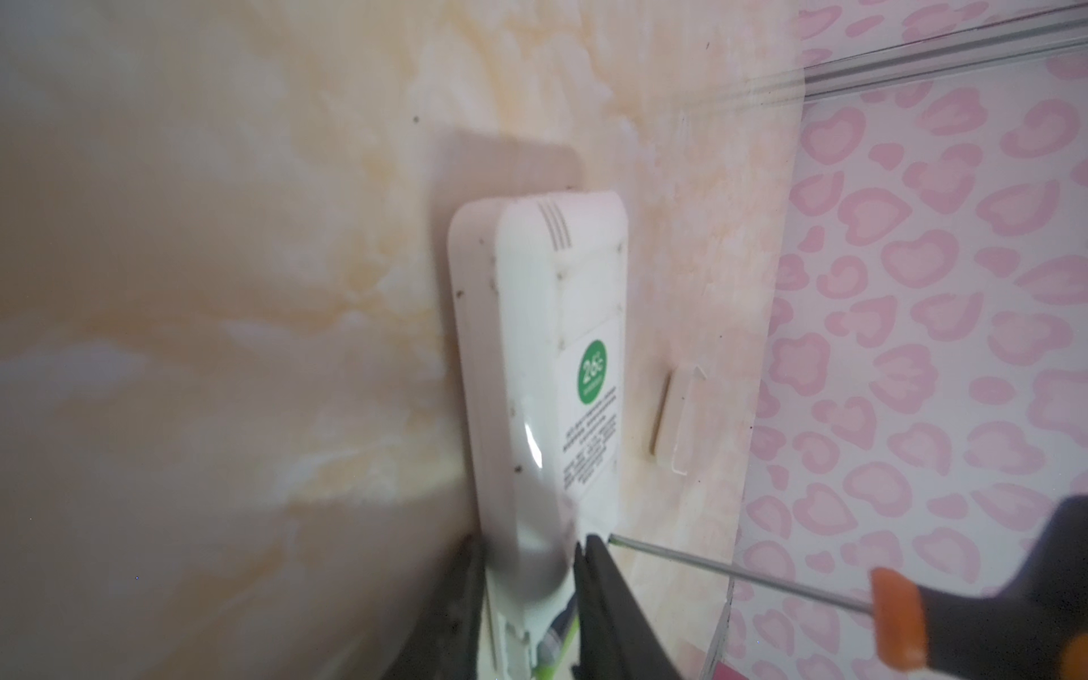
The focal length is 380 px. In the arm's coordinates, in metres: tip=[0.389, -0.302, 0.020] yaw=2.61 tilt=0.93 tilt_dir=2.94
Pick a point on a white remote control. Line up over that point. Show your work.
White remote control: at (530, 353)
Spot straight below the gripper: (526, 559)
Error right in the picture ≈ -0.007 m
Error up in the picture ≈ 0.051 m
Picture right, in the arm's axes = (cos(yaw), sin(yaw)) = (cos(2.61), sin(2.61)) = (-0.862, 0.507)
Picture up, in the arm's axes = (-sin(yaw), cos(yaw)) = (-0.507, -0.862)
Move = error right · picture right + error up · picture up = -0.007 · (-0.862, 0.507) + 0.051 · (-0.507, -0.862) = (-0.020, -0.048) m
Goal = tip + move = (0.389, -0.302) + (-0.020, -0.048) = (0.369, -0.350) m
Length of the move = √((-0.020)² + (-0.048)²) = 0.052 m
Lined up before the move (within 0.02 m)? 0.052 ≥ 0.02, so no
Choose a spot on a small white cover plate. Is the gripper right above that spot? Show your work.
Small white cover plate: at (678, 418)
Spot straight below the gripper: (526, 559)
Error right in the picture ≈ 0.129 m
Error up in the picture ≈ -0.008 m (measured parallel to the ground, though from here the point appears above the landing spot)
Picture right, in the arm's axes = (cos(yaw), sin(yaw)) = (cos(2.61), sin(2.61)) = (-0.862, 0.507)
Picture up, in the arm's axes = (-sin(yaw), cos(yaw)) = (-0.507, -0.862)
Move = error right · picture right + error up · picture up = 0.129 · (-0.862, 0.507) + (-0.008) · (-0.507, -0.862) = (-0.107, 0.072) m
Goal = tip + move = (0.389, -0.302) + (-0.107, 0.072) = (0.282, -0.230) m
Length of the move = √((-0.107)² + 0.072²) = 0.129 m
Lined up (within 0.02 m)? 0.129 ≥ 0.02, so no
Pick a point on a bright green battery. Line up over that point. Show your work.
Bright green battery: at (560, 639)
Spot straight below the gripper: (526, 559)
Error right in the picture ≈ 0.011 m
Error up in the picture ≈ -0.028 m
Picture right, in the arm's axes = (cos(yaw), sin(yaw)) = (cos(2.61), sin(2.61)) = (-0.862, 0.507)
Picture up, in the arm's axes = (-sin(yaw), cos(yaw)) = (-0.507, -0.862)
Move = error right · picture right + error up · picture up = 0.011 · (-0.862, 0.507) + (-0.028) · (-0.507, -0.862) = (0.005, 0.030) m
Goal = tip + move = (0.389, -0.302) + (0.005, 0.030) = (0.394, -0.272) m
Length of the move = √(0.005² + 0.030²) = 0.030 m
Lined up before the move (within 0.02 m)? 0.030 ≥ 0.02, so no
